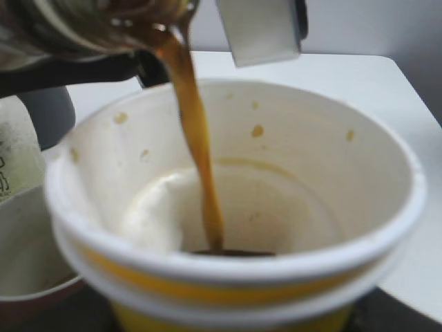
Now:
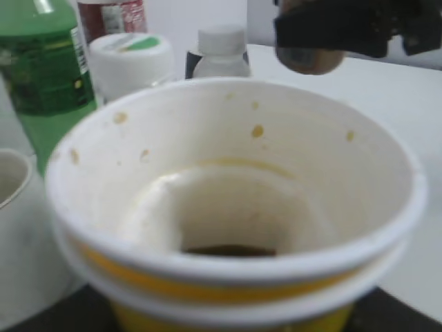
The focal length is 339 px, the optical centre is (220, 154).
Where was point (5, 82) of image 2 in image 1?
out of view
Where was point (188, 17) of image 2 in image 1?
out of view
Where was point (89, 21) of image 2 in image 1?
out of view
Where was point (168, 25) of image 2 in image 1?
out of view
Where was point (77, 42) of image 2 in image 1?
out of view
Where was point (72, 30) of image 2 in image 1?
out of view
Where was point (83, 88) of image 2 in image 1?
out of view
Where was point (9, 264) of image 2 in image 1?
out of view
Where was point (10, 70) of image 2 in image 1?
out of view
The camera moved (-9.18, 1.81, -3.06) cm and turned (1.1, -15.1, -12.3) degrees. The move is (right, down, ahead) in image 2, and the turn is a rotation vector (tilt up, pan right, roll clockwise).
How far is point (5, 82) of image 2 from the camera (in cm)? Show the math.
Match in image 1: out of view, so can't triangulate
Depth by eye ~ 24.0 cm
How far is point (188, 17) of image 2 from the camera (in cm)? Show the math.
Match in image 1: out of view, so can't triangulate
Depth by eye ~ 56.7 cm
